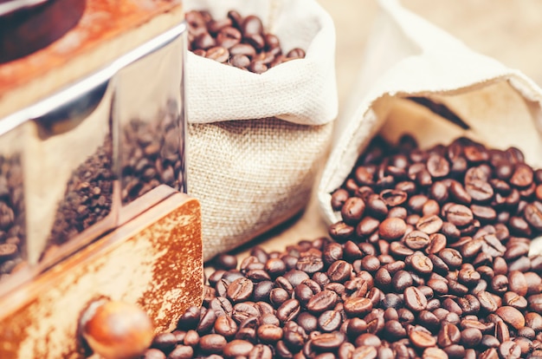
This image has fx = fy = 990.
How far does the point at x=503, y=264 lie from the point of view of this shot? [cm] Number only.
37.9
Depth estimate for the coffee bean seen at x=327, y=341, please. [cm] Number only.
33.7
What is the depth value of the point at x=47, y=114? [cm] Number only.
29.2
